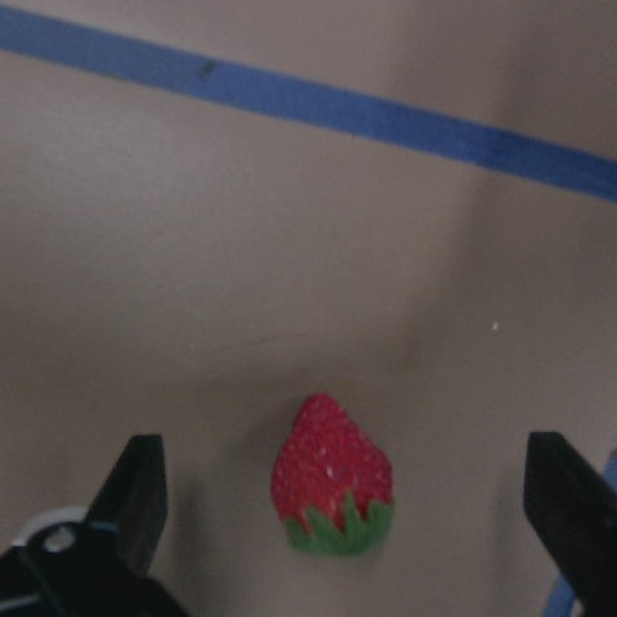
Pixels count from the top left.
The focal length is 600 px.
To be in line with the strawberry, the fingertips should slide 4 mm left.
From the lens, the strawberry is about 147 mm away.
